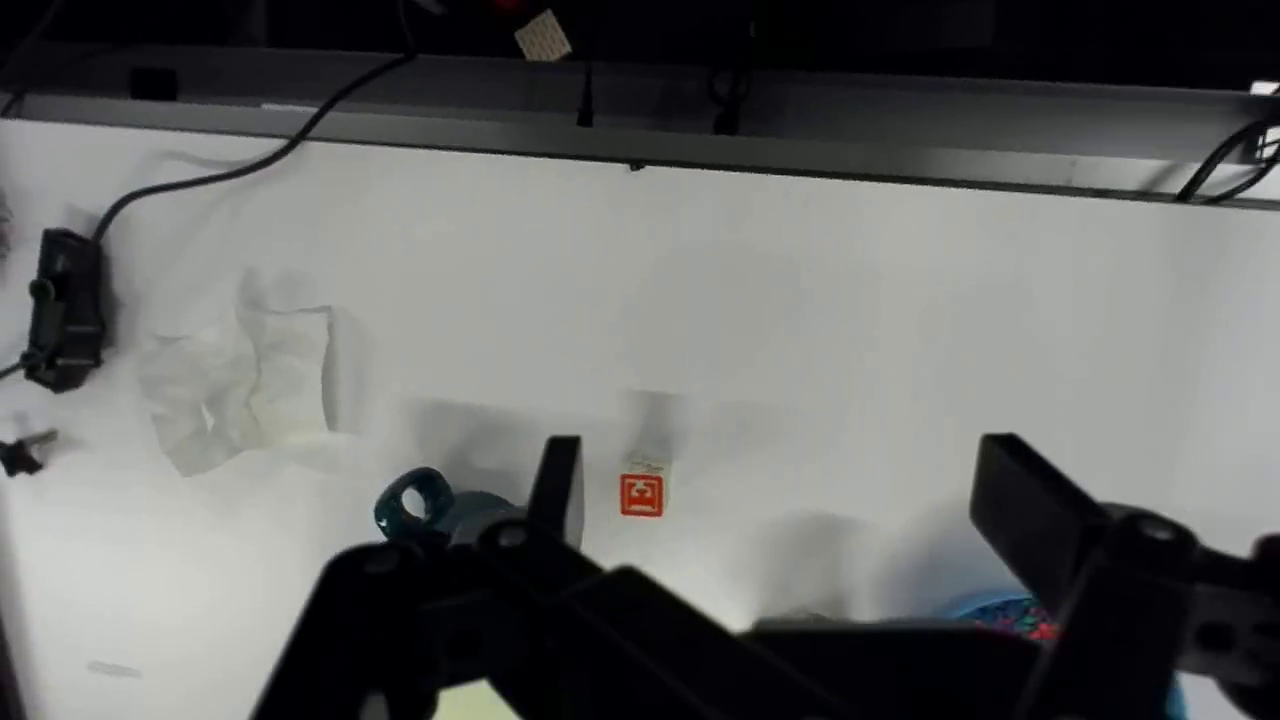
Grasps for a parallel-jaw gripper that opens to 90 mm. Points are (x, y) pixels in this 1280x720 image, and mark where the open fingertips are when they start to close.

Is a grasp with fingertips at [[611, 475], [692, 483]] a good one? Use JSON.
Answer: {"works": true}

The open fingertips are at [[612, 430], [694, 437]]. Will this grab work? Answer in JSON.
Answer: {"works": false, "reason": "misses"}

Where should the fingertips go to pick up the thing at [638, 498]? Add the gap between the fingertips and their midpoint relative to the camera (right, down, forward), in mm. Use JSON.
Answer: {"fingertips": [[617, 476], [686, 481]], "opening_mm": 51, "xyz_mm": [6, 83, 530]}

